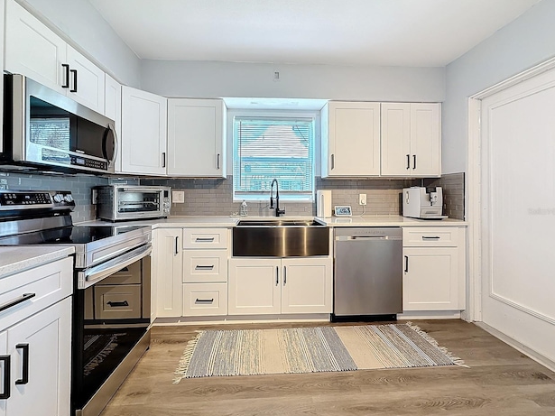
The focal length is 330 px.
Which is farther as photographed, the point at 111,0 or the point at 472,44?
the point at 472,44

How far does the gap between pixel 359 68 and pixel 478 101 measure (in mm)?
1126

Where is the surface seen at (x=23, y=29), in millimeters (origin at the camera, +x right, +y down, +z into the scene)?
(-1257, -885, 1618)

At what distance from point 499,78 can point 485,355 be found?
6.92 feet

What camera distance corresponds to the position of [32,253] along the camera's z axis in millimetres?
1267

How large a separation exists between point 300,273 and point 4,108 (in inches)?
89.3

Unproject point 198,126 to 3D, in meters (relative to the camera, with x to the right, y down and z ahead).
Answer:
(-0.76, -0.79, 3.19)

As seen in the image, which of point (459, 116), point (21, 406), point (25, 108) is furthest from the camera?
point (459, 116)

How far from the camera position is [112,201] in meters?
2.67

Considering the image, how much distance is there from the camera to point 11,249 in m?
1.34

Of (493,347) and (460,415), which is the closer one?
(460,415)

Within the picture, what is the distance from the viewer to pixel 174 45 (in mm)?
2876

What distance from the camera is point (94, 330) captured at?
157 cm

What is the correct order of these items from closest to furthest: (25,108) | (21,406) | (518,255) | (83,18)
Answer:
1. (21,406)
2. (25,108)
3. (83,18)
4. (518,255)

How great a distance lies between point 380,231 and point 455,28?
5.64ft

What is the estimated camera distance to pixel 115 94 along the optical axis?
2637 millimetres

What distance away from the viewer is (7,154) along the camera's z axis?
4.92 ft

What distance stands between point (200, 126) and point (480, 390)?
296cm

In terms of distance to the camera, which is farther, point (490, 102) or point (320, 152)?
point (320, 152)

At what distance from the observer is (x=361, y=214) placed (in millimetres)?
3699

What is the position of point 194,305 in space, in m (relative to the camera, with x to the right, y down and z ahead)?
(-0.72, 0.85, 2.83)

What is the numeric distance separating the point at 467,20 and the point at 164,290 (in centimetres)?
321

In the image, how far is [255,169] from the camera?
3.71 metres
